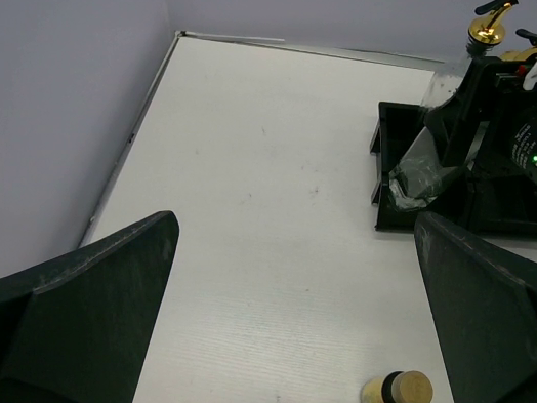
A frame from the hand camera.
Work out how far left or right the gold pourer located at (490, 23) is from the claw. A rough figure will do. 18 centimeters to the right
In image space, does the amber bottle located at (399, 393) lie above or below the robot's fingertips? below
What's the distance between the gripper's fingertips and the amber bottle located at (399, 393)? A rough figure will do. around 25 centimeters
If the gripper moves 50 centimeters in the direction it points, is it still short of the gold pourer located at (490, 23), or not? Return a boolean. false
